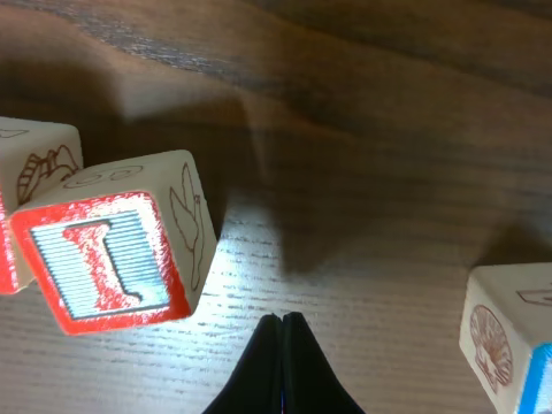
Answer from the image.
> Need depth of point (69, 56) from the camera. Give it in mm.
87 millimetres from the camera.
> Say the depth of point (542, 194). Give it in mm.
97 millimetres, roughly.
> Could you estimate how far point (504, 255) is from the camera? Give it in mm.
105 millimetres.
> Let me check the distance from point (330, 150) to point (516, 271). Give it in mm.
Around 62 millimetres, point to point.
